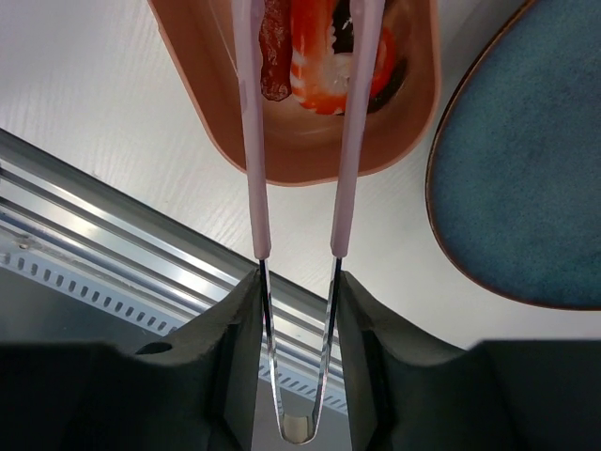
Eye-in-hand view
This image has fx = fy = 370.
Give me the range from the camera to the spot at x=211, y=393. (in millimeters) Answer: I'd estimate 66 millimeters.
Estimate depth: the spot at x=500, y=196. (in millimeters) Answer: The depth is 205 millimeters.
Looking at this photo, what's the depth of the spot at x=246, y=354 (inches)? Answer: The camera is 4.1 inches from the spot at x=246, y=354.
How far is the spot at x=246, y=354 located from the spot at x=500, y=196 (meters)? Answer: Close to 0.171 meters.
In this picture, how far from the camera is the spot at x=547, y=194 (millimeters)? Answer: The spot at x=547, y=194 sits about 206 millimeters away.
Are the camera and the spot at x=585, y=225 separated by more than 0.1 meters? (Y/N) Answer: Y
